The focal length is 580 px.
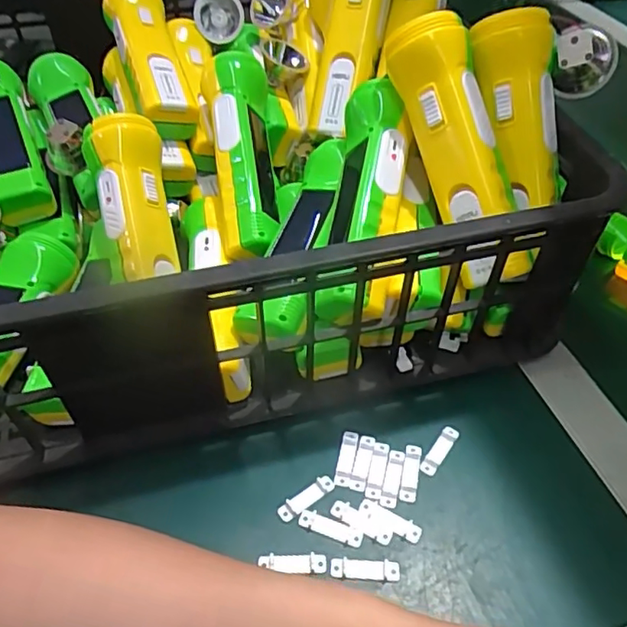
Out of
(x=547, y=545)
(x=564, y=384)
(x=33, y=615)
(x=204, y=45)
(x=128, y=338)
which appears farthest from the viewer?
(x=204, y=45)

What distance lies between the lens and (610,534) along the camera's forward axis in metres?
0.336

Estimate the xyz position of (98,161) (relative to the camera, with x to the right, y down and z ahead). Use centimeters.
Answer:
(-14.6, -10.3, 39.0)

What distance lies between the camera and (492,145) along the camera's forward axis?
0.344 metres

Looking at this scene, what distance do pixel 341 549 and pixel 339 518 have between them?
0.058 feet

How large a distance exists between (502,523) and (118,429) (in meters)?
0.236

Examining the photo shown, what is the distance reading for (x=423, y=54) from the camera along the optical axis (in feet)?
1.119

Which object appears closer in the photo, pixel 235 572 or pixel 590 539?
pixel 235 572

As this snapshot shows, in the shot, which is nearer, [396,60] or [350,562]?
[350,562]

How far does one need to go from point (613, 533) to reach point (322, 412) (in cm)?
18.5

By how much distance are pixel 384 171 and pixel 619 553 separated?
10.32 inches

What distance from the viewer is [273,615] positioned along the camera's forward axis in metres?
0.255

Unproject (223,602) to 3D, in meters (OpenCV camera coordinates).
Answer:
(-0.040, 0.129, 0.256)

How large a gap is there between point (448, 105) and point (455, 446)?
210mm

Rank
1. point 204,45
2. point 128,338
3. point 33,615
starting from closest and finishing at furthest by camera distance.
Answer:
point 33,615 < point 128,338 < point 204,45

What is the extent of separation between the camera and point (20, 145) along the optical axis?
0.451 metres

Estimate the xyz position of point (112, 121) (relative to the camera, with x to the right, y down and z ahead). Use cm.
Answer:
(-13.6, -13.0, 38.8)

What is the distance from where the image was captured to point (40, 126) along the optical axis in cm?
50.9

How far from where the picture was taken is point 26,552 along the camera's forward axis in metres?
0.258

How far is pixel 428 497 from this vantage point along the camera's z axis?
1.131 feet

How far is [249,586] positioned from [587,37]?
360 millimetres

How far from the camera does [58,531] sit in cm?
27.1

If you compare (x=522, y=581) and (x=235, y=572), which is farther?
(x=522, y=581)
